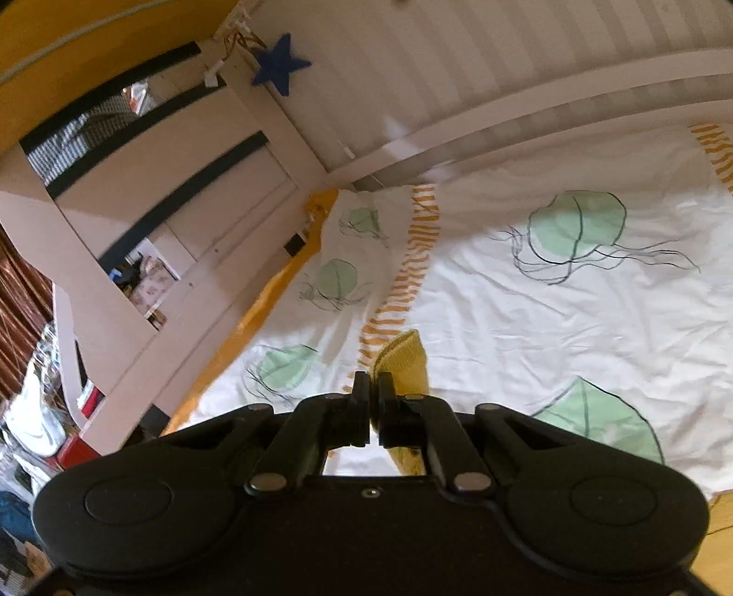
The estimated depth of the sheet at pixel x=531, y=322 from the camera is 0.515 metres.
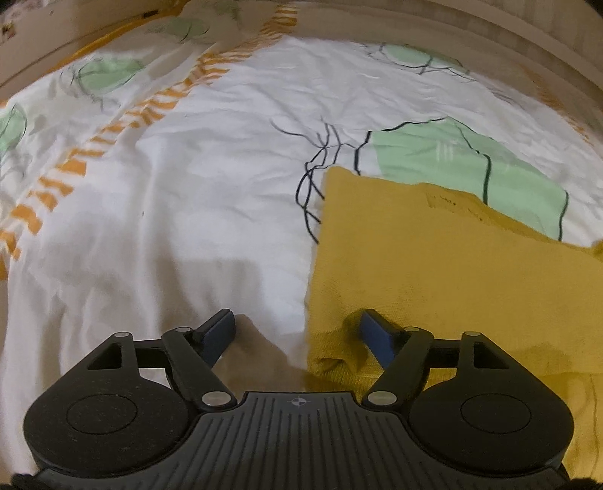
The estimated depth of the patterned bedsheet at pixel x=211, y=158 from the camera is 0.229 metres.
